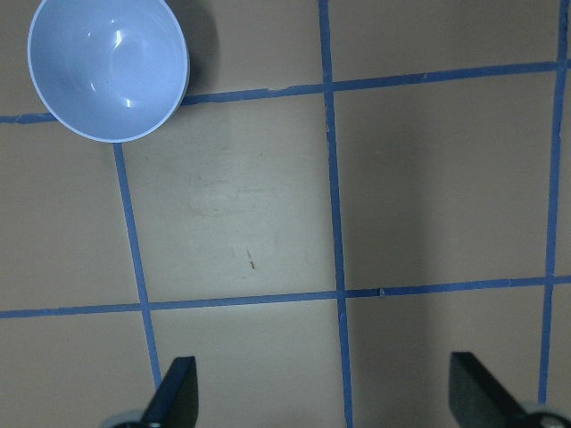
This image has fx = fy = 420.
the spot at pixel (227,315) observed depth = 533 millimeters.
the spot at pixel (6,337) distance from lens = 560 millimeters.
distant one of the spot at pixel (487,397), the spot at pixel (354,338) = The spot at pixel (354,338).
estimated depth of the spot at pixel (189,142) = 473 millimeters.
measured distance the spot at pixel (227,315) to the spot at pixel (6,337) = 306 millimeters.
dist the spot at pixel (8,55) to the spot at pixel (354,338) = 519 millimeters.
